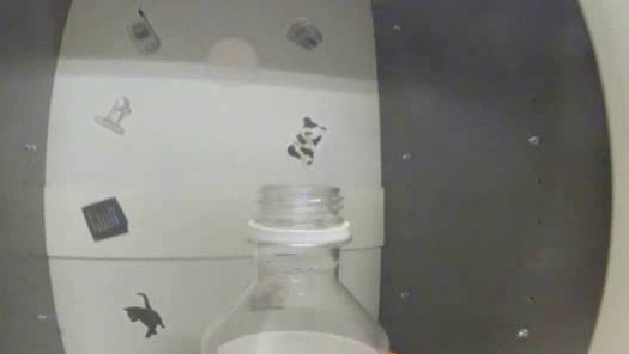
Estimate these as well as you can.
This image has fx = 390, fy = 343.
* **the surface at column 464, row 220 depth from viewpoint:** 32.5 centimetres.
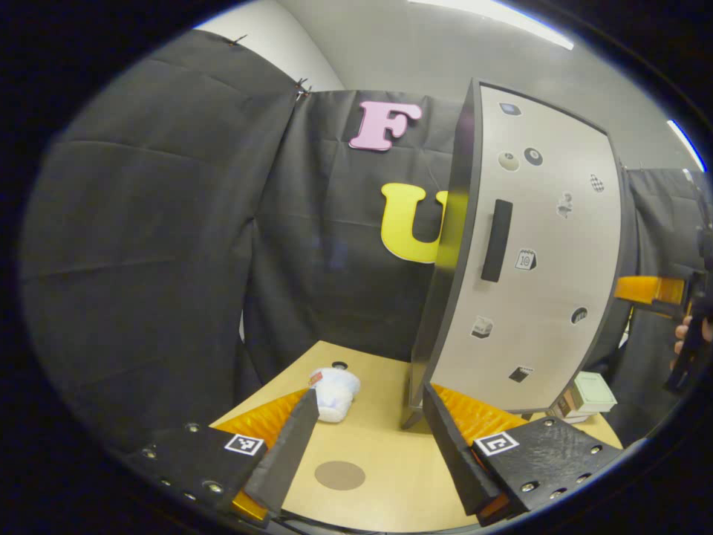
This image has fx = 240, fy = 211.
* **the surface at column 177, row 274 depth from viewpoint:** 65.1 centimetres.
